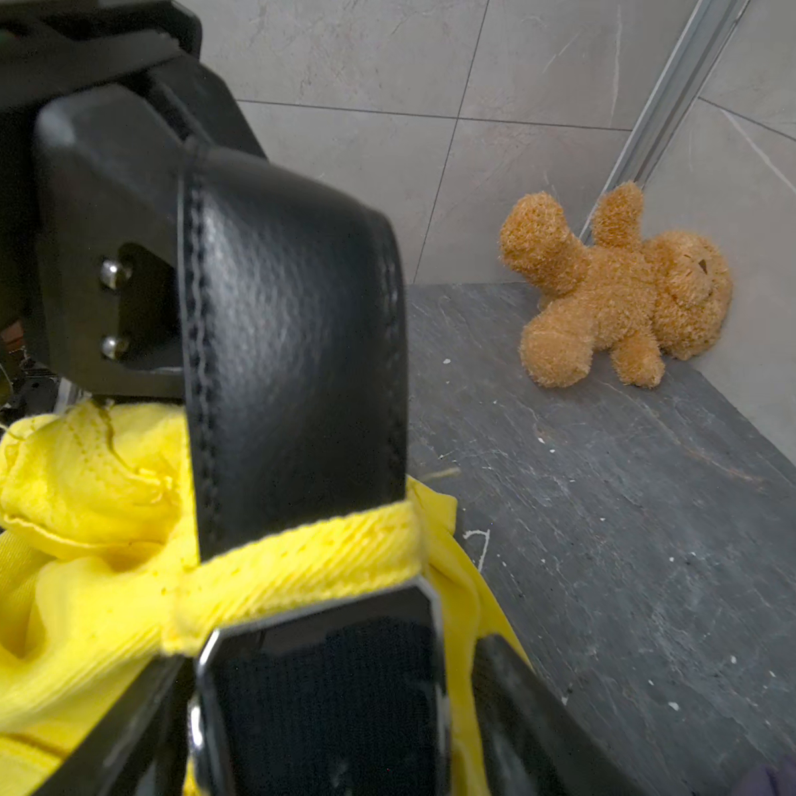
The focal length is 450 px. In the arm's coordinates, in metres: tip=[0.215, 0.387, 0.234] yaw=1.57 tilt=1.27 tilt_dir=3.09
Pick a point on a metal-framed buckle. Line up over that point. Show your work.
Metal-framed buckle: at (320, 711)
Spot straight below the gripper: (346, 653)
Error right in the picture ≈ -0.007 m
Error up in the picture ≈ -0.015 m
Picture right, in the arm's axes = (cos(yaw), sin(yaw)) = (cos(1.57), sin(1.57)) = (0.001, 1.000)
Picture up, in the arm's axes = (-sin(yaw), cos(yaw)) = (-1.000, 0.001)
Move = error right · picture right + error up · picture up = -0.007 · (0.001, 1.000) + (-0.015) · (-1.000, 0.001) = (0.015, -0.007) m
Target = tip + move = (0.215, 0.387) + (0.015, -0.007) = (0.230, 0.380) m
Distance to move = √(0.015² + (-0.007)²) = 0.017 m
Lined up before moving (within 0.02 m)? 0.017 < 0.02, so yes
